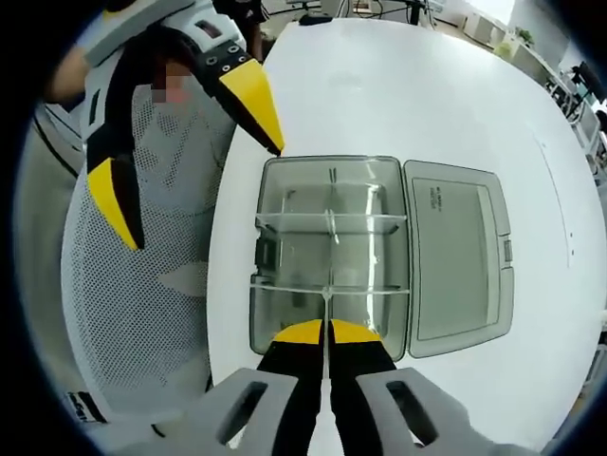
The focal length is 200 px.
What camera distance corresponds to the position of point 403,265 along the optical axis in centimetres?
14.5

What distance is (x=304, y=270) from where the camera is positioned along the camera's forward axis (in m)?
0.183

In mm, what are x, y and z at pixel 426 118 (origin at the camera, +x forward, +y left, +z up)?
(214, -147, 154)

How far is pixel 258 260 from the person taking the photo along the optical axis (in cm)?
14.9

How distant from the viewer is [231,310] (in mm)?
183

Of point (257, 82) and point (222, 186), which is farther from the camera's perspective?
point (222, 186)

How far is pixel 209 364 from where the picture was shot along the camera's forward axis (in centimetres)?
17.9

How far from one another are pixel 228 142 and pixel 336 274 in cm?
23.5

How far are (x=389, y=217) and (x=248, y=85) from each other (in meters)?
0.119

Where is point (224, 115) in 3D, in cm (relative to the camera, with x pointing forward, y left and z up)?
(23.4, 13.9, 16.9)

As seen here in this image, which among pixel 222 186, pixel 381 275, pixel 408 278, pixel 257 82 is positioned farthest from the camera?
pixel 222 186

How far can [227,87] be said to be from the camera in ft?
0.198

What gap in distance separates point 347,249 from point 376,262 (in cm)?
2.9

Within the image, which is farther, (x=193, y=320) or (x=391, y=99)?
(x=391, y=99)

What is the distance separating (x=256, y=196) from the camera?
0.210m

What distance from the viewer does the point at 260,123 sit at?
0.234 feet

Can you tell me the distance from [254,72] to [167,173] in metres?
0.192
